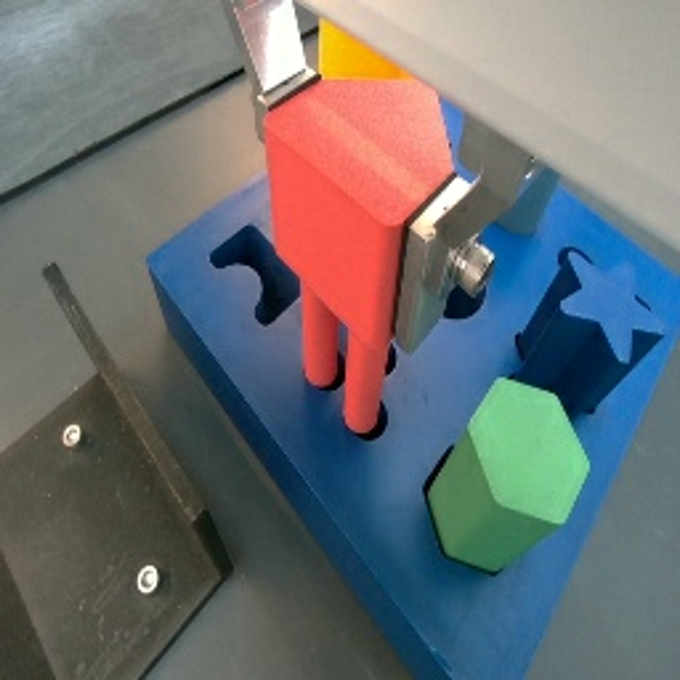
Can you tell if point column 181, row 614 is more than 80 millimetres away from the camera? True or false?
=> true
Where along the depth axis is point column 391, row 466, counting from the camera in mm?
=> 185
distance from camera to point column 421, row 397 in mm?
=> 201
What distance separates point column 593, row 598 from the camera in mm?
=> 213
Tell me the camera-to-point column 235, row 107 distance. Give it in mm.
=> 370
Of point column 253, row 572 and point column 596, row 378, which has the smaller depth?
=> point column 596, row 378
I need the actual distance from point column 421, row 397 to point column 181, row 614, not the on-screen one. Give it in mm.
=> 136
